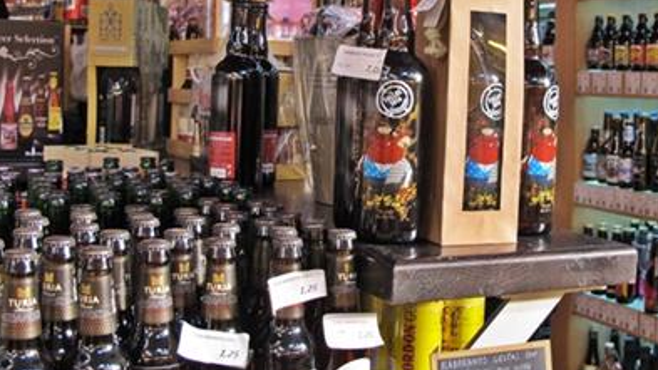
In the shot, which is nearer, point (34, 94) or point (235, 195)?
point (235, 195)

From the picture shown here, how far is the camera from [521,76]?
151 cm

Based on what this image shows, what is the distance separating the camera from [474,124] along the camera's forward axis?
1492mm

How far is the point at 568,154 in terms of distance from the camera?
410cm

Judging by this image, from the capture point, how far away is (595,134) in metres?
4.08

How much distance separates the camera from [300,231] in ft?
5.02

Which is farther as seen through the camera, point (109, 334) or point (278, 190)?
point (278, 190)

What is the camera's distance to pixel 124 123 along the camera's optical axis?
13.0ft

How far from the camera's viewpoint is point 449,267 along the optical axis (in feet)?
4.60

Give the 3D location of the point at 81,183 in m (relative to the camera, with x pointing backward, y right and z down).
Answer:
(-2.02, -0.47, 0.00)

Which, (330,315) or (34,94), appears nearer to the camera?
(330,315)

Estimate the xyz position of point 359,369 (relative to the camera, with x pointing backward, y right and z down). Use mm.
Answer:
(-1463, 43, 259)

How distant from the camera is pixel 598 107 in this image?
4119mm

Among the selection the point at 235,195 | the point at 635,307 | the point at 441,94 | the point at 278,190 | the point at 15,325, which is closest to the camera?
the point at 15,325

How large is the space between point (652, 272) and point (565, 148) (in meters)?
0.61

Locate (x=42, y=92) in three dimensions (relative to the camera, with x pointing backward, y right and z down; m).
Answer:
(-3.92, -1.05, -0.34)

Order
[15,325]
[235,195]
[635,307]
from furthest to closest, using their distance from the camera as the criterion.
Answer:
[635,307] → [235,195] → [15,325]

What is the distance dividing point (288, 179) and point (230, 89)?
13.7 inches

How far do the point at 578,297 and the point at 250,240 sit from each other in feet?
9.15

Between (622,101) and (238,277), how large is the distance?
9.60 feet

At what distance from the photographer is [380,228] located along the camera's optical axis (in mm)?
1491

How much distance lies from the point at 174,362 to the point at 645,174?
2.85 meters

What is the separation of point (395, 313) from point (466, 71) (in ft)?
1.43
